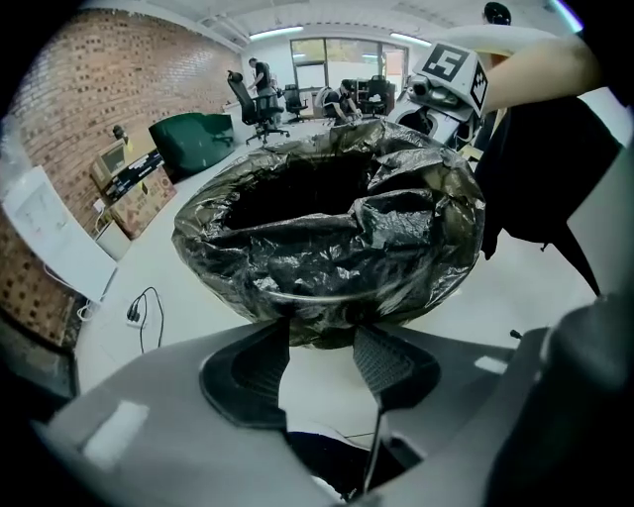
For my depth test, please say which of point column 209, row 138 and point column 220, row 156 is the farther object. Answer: point column 220, row 156
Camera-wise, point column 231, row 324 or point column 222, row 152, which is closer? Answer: point column 231, row 324
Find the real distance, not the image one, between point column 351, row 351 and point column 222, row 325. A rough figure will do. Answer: 341 millimetres
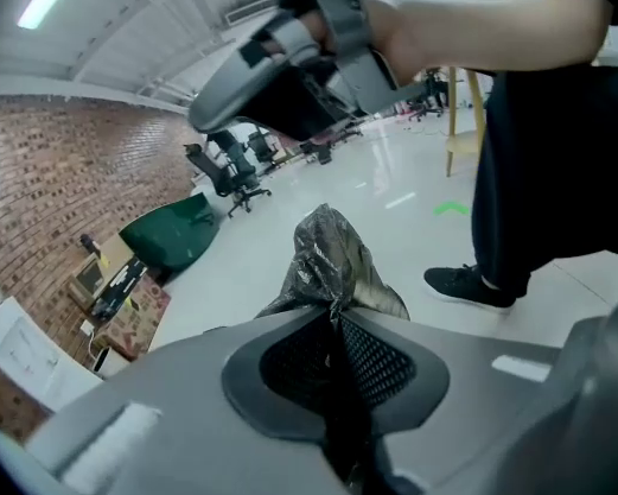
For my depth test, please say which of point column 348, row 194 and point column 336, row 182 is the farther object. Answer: point column 336, row 182
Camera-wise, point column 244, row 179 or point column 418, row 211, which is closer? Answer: point column 418, row 211
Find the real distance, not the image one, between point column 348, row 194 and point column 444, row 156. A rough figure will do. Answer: 855 millimetres
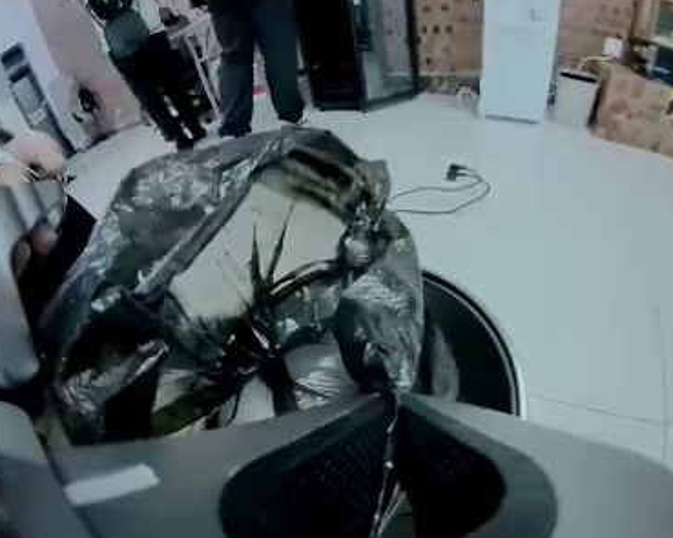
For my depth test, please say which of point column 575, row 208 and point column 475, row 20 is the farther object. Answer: point column 475, row 20
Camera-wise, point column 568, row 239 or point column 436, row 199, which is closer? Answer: point column 568, row 239
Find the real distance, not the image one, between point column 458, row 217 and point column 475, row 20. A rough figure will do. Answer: 1303 millimetres
